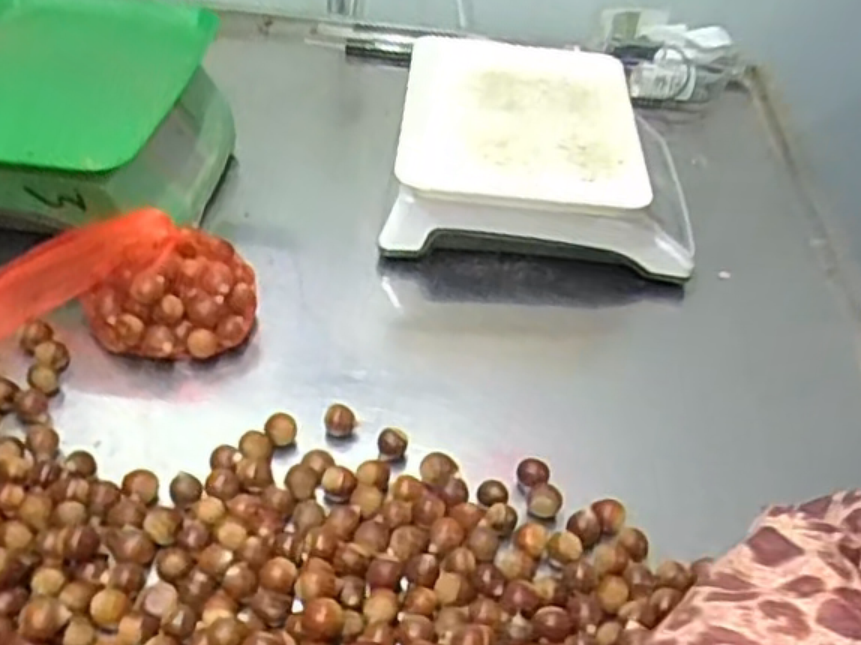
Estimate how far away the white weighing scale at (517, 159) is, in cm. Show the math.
Edge pixels: (377, 240), (694, 241)
Actual size ≈ 30.0 cm
Size in the image = √((694 - 377)² + (241 - 240)²) = 317 px
Focal length ≈ 900 px
Distance from the camera = focal length × actual size / size in the image = 900 × 30.0 / 317 = 85.2 cm
